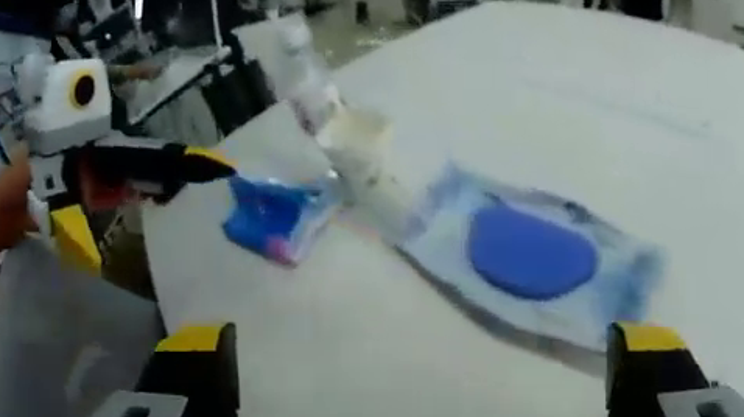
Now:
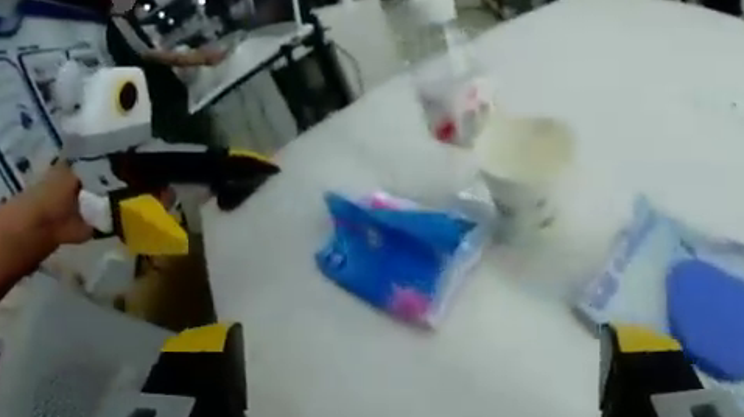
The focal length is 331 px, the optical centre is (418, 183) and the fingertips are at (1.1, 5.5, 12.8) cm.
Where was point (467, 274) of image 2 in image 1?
[322, 226]
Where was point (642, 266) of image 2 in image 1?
[449, 213]
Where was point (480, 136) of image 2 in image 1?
[325, 127]
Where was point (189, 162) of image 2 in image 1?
[144, 159]
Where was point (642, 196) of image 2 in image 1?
[452, 161]
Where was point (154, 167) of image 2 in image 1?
[112, 162]
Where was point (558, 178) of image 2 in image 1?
[376, 150]
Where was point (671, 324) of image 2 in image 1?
[470, 257]
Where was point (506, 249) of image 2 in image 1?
[356, 209]
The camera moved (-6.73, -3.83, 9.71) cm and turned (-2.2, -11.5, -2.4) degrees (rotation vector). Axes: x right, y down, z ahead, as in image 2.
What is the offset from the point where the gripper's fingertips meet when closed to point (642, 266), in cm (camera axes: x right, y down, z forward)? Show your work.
Same point in image 1: (449, 213)
Lens distortion: too large to triangulate
Estimated depth ≈ 18.3 cm
Right of the camera ≈ 15.2 cm
Down from the camera ≈ 5.7 cm
Offset = (right, down, depth) - fingertips = (15.2, 5.7, 18.3) - (1.1, 5.5, 12.8) = (14.1, 0.2, 5.5) cm
Between the fingers? no
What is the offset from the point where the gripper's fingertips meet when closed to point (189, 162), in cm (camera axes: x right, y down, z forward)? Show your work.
Same point in image 1: (144, 159)
Lens distortion: too large to triangulate
Estimated depth ≈ 22.6 cm
Right of the camera ≈ -19.0 cm
Down from the camera ≈ -1.8 cm
Offset = (right, down, depth) - fingertips = (-19.0, -1.8, 22.6) - (1.1, 5.5, 12.8) = (-20.1, -7.3, 9.8) cm
Between the fingers? no
